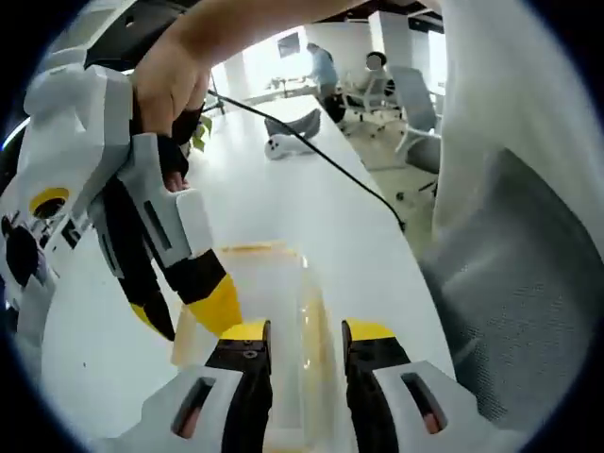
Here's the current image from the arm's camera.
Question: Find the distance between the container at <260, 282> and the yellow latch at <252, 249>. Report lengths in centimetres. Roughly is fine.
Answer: Looks like 6 centimetres.

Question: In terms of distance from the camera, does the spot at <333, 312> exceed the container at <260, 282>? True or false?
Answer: false

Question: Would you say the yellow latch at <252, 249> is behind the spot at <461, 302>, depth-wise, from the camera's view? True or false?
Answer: true

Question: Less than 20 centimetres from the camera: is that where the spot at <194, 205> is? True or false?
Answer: true

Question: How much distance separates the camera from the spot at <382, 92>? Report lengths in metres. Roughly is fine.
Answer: I'd estimate 2.16 metres.

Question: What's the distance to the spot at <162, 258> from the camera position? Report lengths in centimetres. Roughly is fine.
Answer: 8 centimetres.

